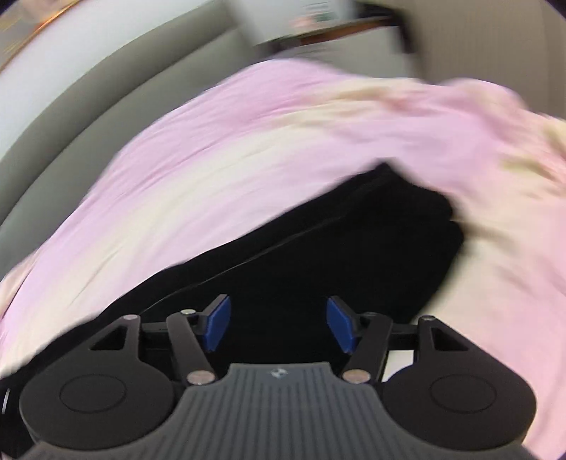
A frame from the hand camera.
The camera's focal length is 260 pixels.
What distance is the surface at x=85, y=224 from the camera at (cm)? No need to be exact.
About 57 cm from the camera.
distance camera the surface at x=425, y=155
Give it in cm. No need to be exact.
Depth: 31 cm.
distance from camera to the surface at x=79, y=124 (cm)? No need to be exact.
The depth is 75 cm.
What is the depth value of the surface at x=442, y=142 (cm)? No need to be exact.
30 cm, roughly.
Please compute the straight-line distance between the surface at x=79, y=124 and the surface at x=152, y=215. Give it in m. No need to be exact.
~0.76 m
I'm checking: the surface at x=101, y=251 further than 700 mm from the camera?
No.
